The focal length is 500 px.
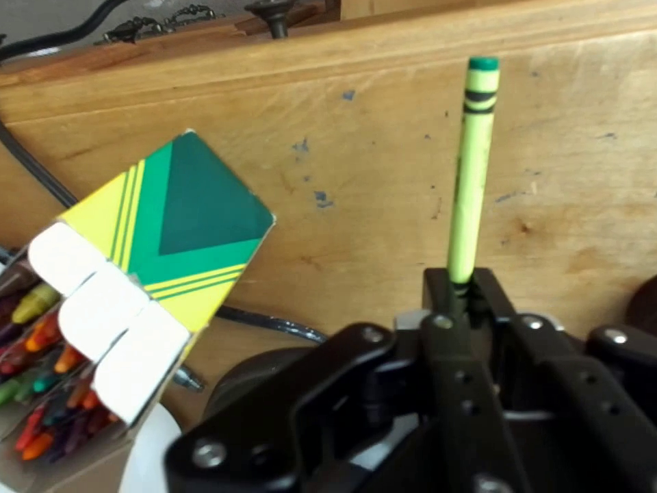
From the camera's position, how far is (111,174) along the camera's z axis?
0.827 ft

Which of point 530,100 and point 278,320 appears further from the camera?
point 278,320

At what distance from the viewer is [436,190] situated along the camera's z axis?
8.50 inches

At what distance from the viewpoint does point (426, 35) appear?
0.190m

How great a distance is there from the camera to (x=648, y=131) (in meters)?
0.183

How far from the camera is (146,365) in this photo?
0.151 meters

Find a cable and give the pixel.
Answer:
(27,157)

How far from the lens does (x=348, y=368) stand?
10.7cm

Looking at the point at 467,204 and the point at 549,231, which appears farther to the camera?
the point at 549,231

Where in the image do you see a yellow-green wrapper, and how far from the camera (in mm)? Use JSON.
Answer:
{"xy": [473, 172], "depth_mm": 141}

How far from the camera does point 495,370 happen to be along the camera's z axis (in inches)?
5.25

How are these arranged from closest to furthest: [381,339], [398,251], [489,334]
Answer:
[381,339] < [489,334] < [398,251]

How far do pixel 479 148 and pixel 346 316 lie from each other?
0.483ft

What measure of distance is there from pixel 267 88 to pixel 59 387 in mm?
133

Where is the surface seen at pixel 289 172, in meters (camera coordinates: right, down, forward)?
(-0.017, -0.034, 0.229)

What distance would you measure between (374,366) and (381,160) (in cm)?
12.1

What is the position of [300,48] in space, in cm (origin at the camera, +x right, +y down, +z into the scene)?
(-1.1, -8.1, 20.6)

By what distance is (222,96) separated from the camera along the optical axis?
0.715ft

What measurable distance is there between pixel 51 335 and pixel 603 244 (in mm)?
213
